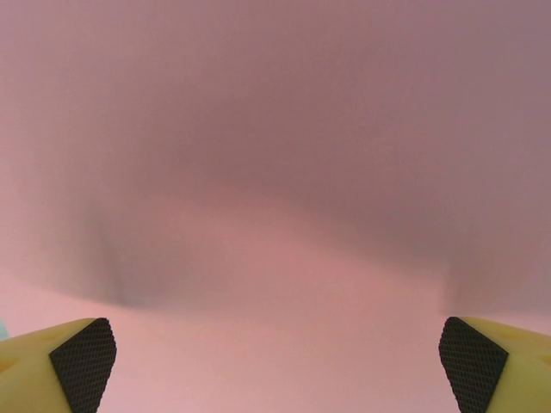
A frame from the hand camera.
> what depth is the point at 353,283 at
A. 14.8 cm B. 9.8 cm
B.
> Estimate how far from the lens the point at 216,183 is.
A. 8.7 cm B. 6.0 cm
A.
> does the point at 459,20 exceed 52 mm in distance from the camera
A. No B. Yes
B.
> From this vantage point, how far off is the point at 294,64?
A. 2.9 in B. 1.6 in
A.
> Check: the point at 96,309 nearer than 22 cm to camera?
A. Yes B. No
A.
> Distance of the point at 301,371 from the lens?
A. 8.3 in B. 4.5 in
B.
